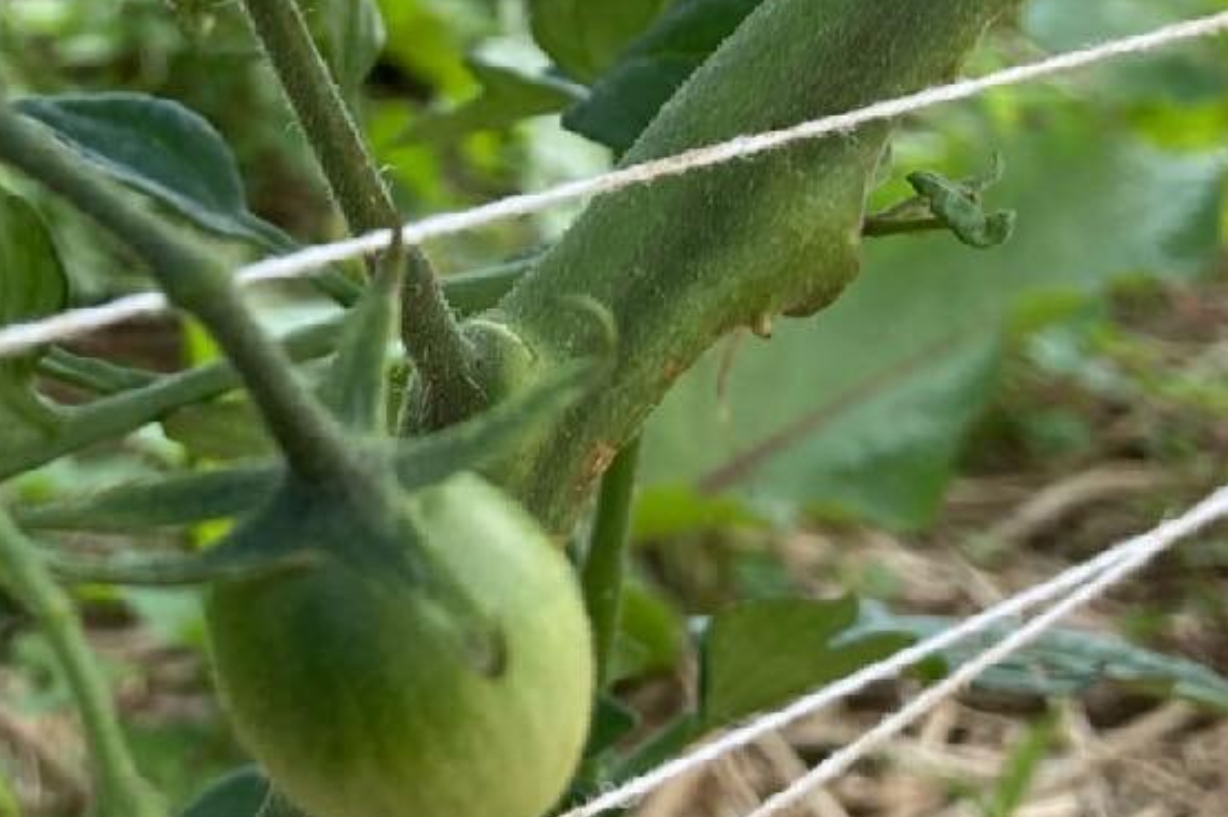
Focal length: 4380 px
Q: camera to the green tomato at pixel (416, 680) longer than camera to point (836, 27)? Write 1 for yes and 0 for no.
A: 0
Q: Camera-to-point (347, 682) range in meters?
A: 0.309
Q: How far are point (347, 682) and the green tomato at pixel (416, 680) from each other in meters?
A: 0.005
